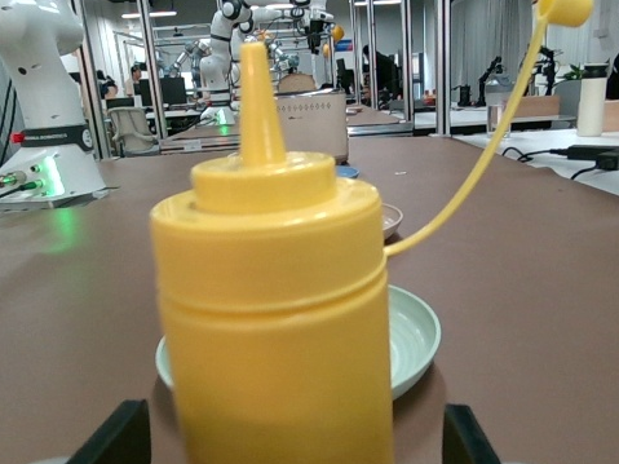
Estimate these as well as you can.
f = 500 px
Query: If this photo were cropped to just its left half, would most of the mint-green plate seen at (x=412, y=321) survive the crop?
Result: no
Query: Of the two sideways gaps around the mint-green plate seen at (x=412, y=321), is the gap to the left border the smaller one?
Result: no
